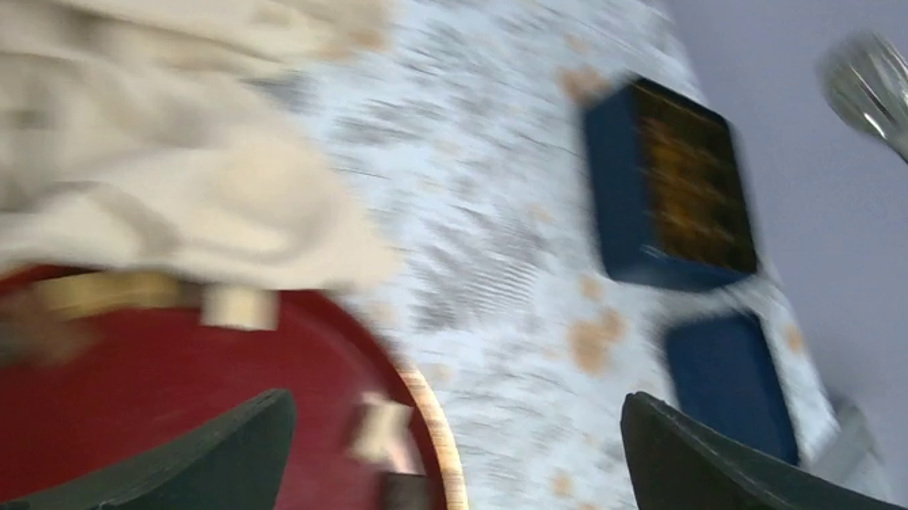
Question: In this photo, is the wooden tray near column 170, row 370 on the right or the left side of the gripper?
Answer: left

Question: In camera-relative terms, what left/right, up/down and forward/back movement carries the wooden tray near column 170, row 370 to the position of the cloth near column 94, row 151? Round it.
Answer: left: 2 centimeters, up: 10 centimeters and back: 4 centimeters

